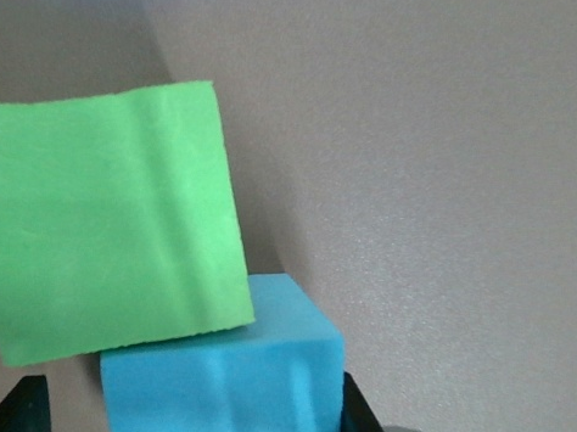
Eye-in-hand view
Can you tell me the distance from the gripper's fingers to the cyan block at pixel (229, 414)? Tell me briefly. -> About 48 mm.
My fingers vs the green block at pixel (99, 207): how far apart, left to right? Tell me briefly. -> Best guess: 17 mm to the left.
